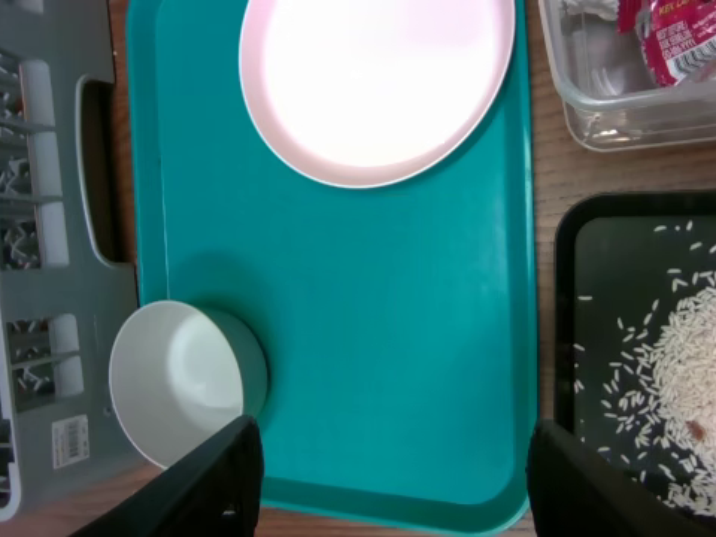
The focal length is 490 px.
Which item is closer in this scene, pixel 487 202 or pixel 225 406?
pixel 487 202

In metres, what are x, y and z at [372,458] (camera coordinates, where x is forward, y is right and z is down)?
(0.335, 0.010, 0.132)

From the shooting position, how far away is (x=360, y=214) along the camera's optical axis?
1.086ft

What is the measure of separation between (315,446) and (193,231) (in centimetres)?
19.0

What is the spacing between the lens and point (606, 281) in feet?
0.883

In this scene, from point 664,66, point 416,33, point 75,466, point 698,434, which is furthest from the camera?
point 75,466

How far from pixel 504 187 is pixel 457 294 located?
0.240ft

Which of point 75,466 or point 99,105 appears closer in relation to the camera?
point 75,466

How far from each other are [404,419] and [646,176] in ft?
0.692

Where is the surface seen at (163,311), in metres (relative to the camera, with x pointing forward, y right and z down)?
(0.361, -0.140, 0.031)

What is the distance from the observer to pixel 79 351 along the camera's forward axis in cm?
37.3

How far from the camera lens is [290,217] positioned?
13.92 inches

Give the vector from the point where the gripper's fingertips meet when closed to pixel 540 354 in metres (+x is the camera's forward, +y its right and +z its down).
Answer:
(0.190, 0.104, 0.017)

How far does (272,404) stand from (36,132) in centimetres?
26.5

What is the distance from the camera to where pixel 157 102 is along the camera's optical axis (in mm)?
400

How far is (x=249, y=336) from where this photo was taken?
1.196ft

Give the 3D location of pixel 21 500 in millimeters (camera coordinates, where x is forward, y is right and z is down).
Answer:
(331, -219, 152)

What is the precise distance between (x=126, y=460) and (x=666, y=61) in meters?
0.449

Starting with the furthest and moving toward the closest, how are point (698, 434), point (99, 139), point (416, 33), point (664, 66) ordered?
point (99, 139), point (416, 33), point (698, 434), point (664, 66)

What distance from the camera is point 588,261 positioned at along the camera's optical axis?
27.2 cm

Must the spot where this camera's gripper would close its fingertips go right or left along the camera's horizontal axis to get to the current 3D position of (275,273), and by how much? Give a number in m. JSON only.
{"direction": "left", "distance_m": 0.067}

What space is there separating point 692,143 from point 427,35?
168 millimetres

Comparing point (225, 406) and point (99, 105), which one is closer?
point (225, 406)

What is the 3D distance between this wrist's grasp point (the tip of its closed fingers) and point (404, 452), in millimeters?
248

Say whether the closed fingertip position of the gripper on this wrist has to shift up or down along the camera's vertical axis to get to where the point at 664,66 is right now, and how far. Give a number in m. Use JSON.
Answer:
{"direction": "up", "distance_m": 0.127}

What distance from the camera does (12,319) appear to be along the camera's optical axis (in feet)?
1.106

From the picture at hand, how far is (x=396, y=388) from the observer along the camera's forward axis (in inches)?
12.81
